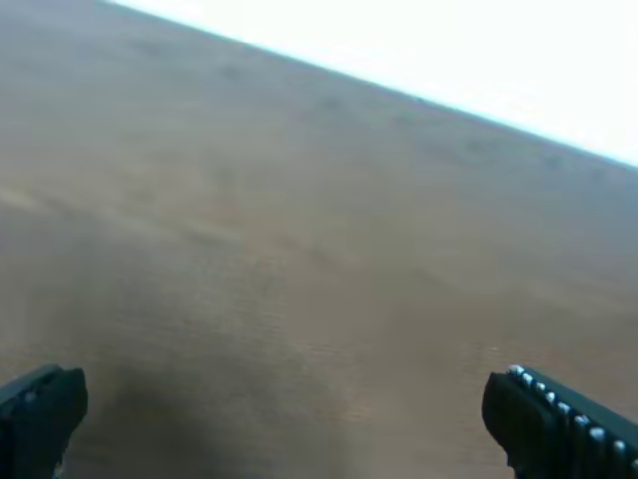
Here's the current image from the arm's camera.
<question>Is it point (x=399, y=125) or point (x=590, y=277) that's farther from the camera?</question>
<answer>point (x=399, y=125)</answer>
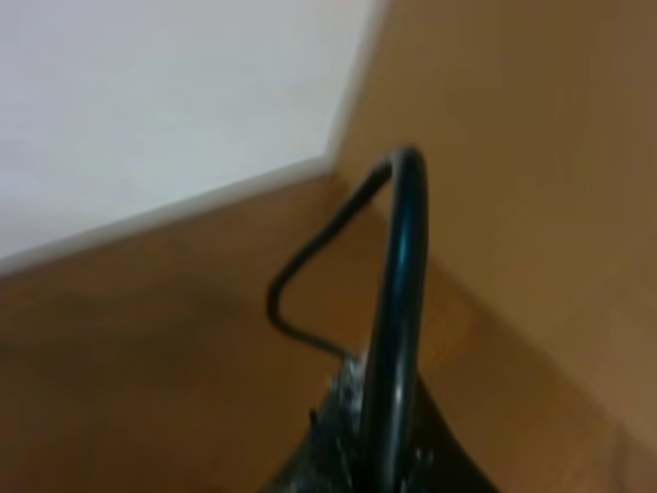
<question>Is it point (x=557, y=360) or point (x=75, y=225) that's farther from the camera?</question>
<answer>point (x=557, y=360)</answer>
